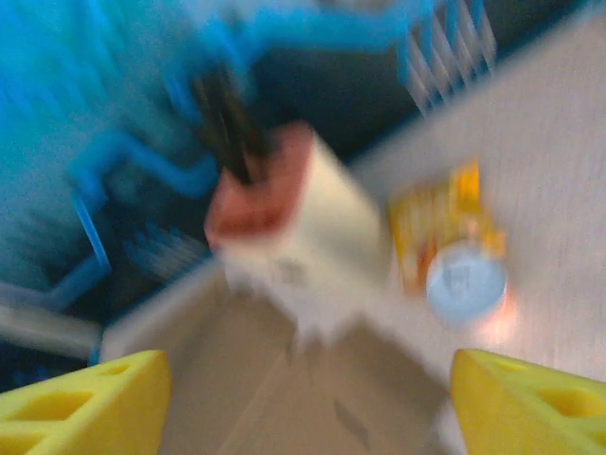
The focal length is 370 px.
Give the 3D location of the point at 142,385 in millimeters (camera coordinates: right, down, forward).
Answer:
(-35, 33, 80)

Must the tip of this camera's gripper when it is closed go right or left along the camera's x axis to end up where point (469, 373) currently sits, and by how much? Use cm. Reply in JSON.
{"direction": "right", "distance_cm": 3.6}

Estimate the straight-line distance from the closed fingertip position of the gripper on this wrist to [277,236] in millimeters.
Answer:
258

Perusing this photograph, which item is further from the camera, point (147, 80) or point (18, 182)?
point (18, 182)

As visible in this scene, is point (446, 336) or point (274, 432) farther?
point (274, 432)

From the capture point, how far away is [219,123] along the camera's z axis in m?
0.319

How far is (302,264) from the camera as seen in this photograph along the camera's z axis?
1.313 ft

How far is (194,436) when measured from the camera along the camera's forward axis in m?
0.571

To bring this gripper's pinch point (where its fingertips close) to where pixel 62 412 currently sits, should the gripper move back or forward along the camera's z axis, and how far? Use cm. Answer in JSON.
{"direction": "back", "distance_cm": 2.0}

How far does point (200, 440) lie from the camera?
561 millimetres

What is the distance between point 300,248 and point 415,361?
0.189m

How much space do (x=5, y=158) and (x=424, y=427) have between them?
66.1 cm

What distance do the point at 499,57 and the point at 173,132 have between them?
0.492 metres

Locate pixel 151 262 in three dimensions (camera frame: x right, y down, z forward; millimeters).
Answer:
(-314, 63, 762)

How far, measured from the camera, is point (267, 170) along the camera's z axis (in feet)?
1.287

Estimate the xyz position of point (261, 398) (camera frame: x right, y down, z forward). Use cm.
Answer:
(-6.1, 23.7, 52.4)

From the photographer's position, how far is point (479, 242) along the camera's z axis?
1.303 feet

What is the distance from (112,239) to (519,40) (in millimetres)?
748

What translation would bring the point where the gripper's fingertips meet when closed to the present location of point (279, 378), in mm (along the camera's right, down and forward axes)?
(-36, 173, 428)

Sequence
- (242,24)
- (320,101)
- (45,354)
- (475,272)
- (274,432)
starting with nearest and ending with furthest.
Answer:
(475,272) → (242,24) → (274,432) → (320,101) → (45,354)

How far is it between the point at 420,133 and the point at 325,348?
0.346 m

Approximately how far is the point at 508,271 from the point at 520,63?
0.307 meters

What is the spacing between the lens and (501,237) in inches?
16.27

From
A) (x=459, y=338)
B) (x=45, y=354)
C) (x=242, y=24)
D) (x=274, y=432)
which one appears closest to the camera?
(x=459, y=338)

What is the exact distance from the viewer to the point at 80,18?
424 mm

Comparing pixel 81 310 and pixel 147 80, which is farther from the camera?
pixel 81 310

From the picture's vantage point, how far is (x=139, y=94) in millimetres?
500
